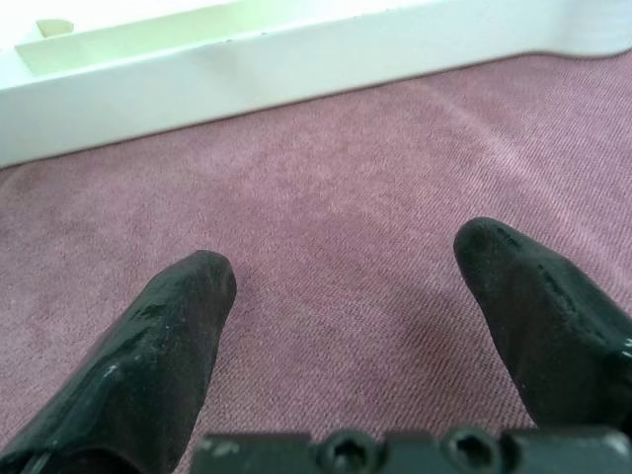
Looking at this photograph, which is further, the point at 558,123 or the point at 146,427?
the point at 558,123

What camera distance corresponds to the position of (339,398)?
0.317 ft

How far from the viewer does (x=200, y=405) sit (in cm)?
7.9

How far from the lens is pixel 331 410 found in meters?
0.095

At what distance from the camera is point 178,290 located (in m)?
0.076

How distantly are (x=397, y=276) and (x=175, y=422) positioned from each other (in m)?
0.071

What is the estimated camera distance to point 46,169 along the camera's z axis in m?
0.180

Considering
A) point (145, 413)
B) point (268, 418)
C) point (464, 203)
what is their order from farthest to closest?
point (464, 203) → point (268, 418) → point (145, 413)

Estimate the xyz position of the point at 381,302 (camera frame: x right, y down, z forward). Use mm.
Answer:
(18, 20, 112)

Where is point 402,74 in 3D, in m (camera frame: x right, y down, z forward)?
(0.037, -0.069, 0.174)

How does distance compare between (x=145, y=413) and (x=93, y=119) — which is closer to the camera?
(x=145, y=413)

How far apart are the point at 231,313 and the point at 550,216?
101mm

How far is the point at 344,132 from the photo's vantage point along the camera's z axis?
0.536ft

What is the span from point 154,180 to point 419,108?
113mm

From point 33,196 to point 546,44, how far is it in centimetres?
23.1

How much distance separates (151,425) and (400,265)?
8.0 centimetres

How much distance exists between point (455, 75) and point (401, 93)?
28 mm

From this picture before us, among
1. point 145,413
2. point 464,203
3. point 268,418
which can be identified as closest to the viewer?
point 145,413

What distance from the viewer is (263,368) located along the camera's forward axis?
0.340ft

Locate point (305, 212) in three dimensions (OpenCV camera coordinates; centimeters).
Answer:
(-0.4, -0.7, 14.0)

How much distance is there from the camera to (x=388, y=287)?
0.378 feet

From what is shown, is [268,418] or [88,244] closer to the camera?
[268,418]

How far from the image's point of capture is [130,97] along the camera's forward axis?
16.4 centimetres
